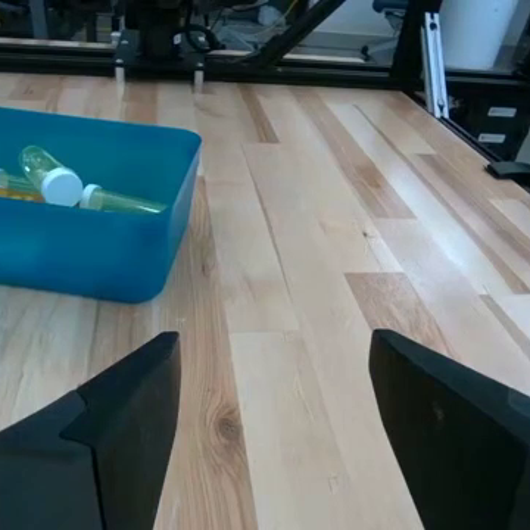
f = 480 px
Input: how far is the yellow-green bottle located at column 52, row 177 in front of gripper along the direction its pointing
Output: The yellow-green bottle located at column 52, row 177 is 211 mm ahead.
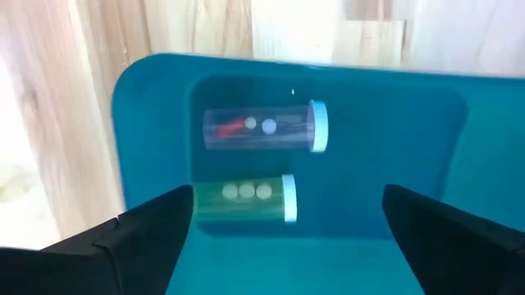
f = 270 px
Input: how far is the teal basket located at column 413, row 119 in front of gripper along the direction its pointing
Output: The teal basket located at column 413, row 119 is 59 mm ahead.
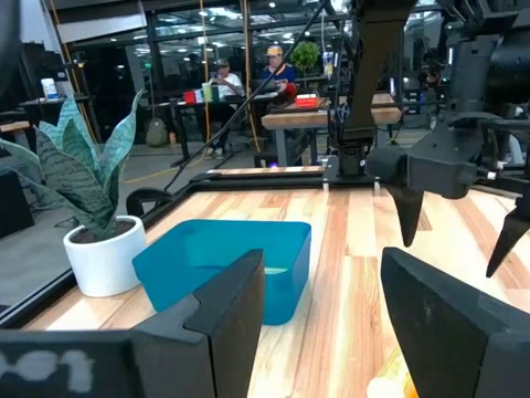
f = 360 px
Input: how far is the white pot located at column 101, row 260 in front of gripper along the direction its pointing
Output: The white pot located at column 101, row 260 is 289 mm ahead.
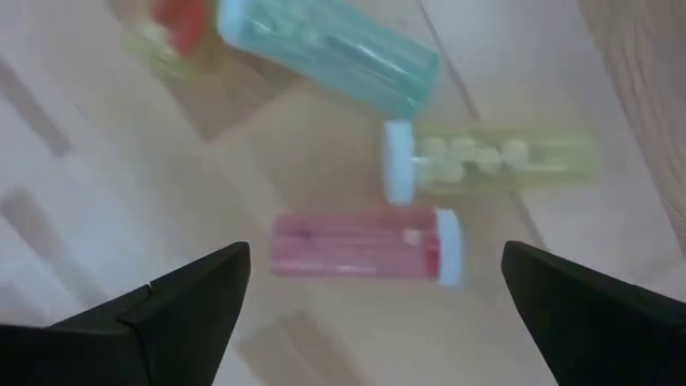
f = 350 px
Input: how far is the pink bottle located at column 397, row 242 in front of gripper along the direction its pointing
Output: The pink bottle located at column 397, row 242 is 23 mm ahead.
